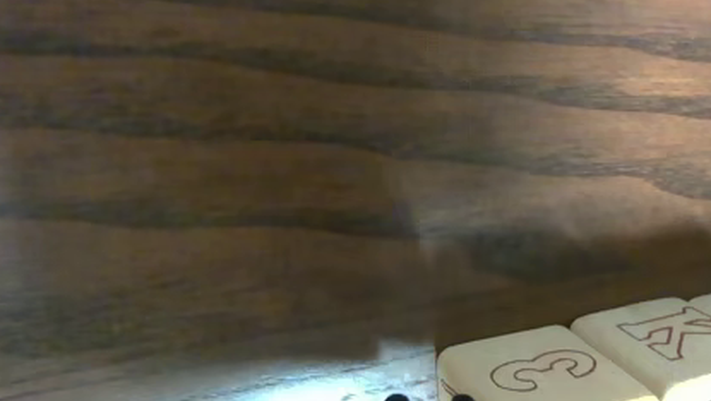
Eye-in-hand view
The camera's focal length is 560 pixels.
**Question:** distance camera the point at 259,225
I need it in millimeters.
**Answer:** 98

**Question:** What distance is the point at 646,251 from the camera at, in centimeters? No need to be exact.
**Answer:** 11

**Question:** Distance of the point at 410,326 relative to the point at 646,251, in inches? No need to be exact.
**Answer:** 2

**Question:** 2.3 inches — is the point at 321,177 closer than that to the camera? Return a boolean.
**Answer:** False

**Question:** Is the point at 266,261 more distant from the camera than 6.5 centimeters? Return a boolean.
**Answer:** True

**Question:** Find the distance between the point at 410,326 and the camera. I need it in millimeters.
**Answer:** 106

